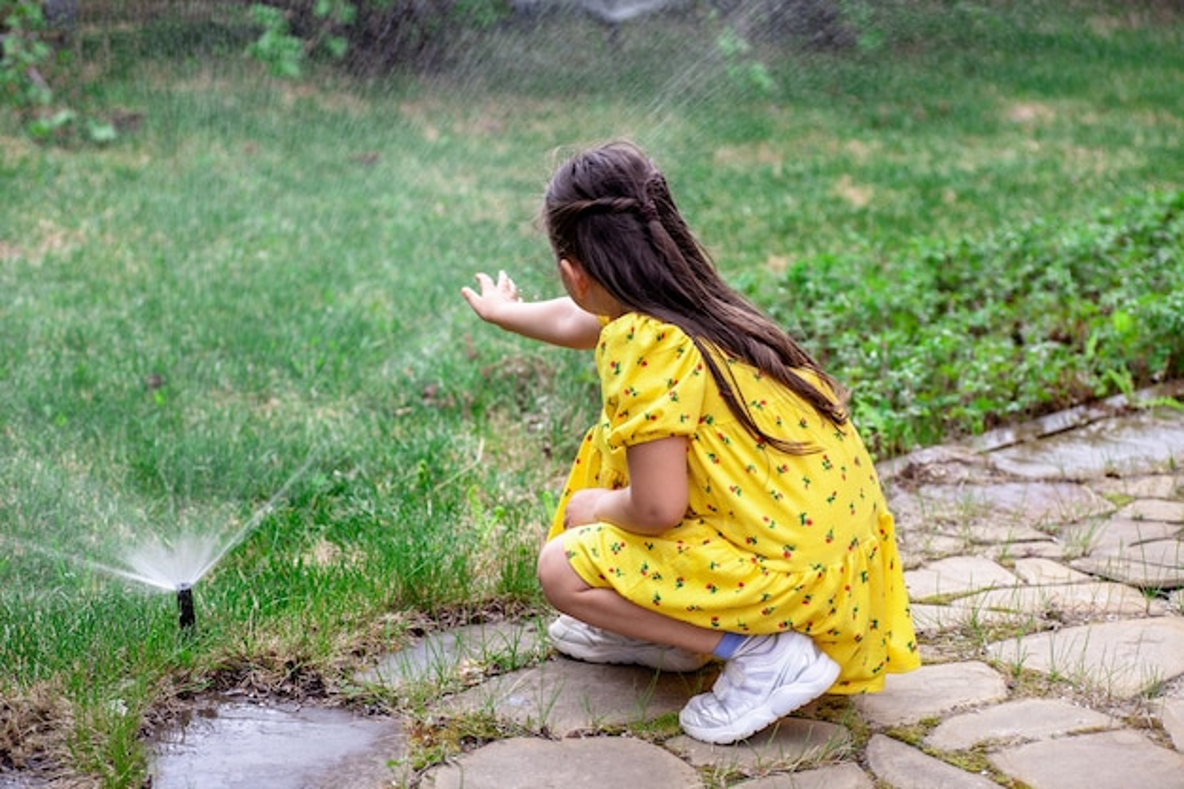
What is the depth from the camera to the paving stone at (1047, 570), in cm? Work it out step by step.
Edges: (1017, 575), (1090, 575)
Physical span parallel to the image plane ≈ 16.2 cm
Span in the image = 1090 − 1017 = 73 px
Focal length ≈ 1450 px
Depth = focal length × physical span ÷ span in the image = 1450 × 16.2 ÷ 73 = 321.8 cm
